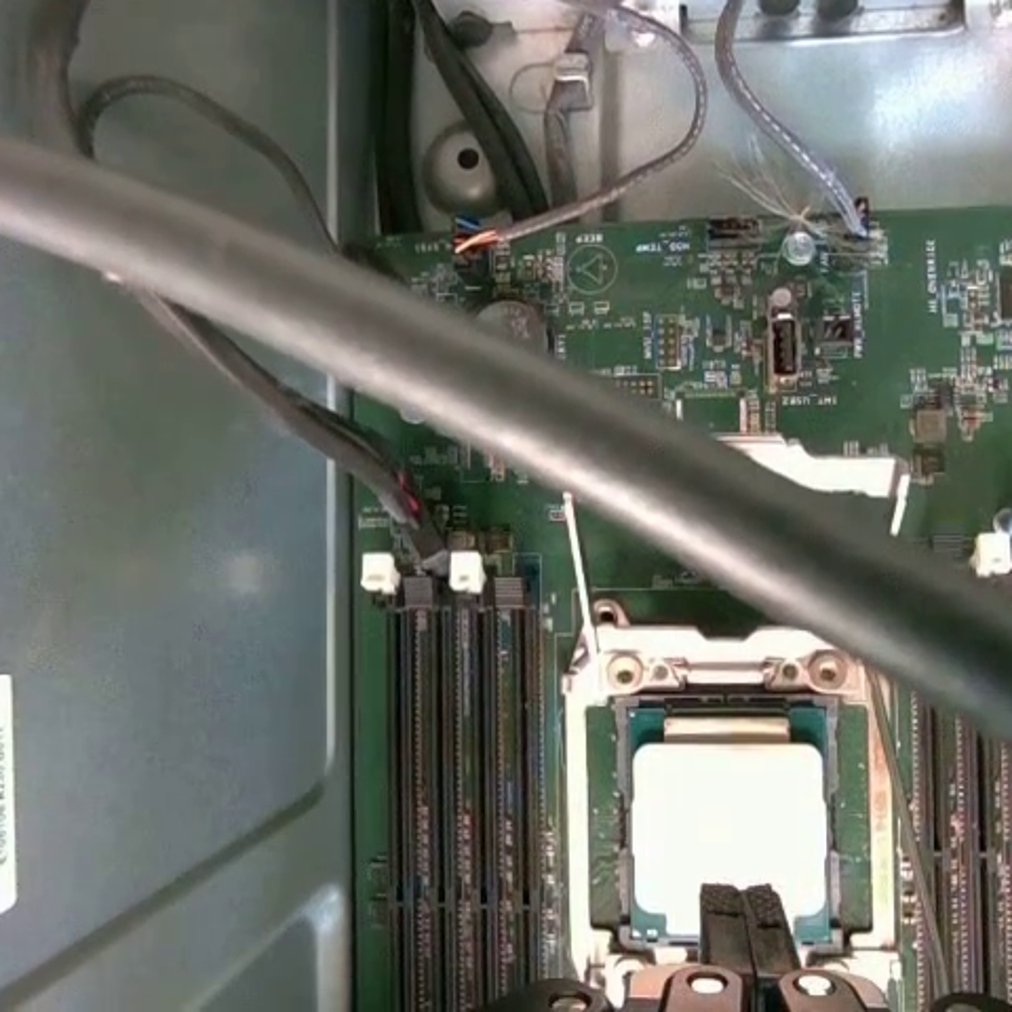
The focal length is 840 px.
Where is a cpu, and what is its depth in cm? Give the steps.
Pixel: (726, 825)
Edge pixels: (631, 841), (827, 841)
Span in pixels = 827 - 631 = 196 px
Actual span ≈ 4.4 cm
Distance from the camera = focal length * actual span / span in pixels = 840 * 4.4 / 196 = 18.9 cm
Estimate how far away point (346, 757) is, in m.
0.202
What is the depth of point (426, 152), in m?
0.222
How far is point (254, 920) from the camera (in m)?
0.162
